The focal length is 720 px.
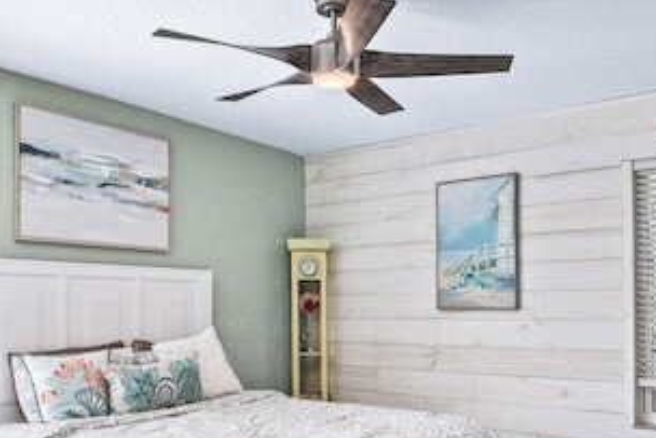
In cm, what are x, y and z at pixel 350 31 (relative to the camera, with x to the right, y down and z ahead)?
(8, -64, 258)

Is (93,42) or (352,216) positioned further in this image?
(352,216)

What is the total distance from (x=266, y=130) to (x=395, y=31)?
176 centimetres

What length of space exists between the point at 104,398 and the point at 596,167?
9.61 feet

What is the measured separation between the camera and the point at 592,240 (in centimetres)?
406

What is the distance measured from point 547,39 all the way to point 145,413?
2.54 meters

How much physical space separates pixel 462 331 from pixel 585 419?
3.10ft

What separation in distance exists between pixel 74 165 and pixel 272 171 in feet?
5.31

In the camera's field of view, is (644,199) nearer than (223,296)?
Yes

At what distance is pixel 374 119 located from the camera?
14.8 ft

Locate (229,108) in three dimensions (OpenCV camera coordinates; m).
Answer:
(-0.57, -0.63, 4.36)

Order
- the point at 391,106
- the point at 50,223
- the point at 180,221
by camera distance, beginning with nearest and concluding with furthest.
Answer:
the point at 391,106 → the point at 50,223 → the point at 180,221

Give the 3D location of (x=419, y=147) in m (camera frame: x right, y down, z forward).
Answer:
(0.62, -0.47, 4.90)

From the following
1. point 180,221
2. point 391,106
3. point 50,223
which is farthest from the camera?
point 180,221

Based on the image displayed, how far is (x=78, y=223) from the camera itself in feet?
13.0

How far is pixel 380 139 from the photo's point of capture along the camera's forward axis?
5001 mm

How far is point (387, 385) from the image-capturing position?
16.0 ft

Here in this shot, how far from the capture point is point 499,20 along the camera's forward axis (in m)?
3.12

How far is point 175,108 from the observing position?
439 cm

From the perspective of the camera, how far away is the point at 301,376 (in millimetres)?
5106

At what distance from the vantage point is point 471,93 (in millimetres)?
4030

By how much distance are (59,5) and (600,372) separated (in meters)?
3.25

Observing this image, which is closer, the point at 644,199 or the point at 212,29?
the point at 212,29
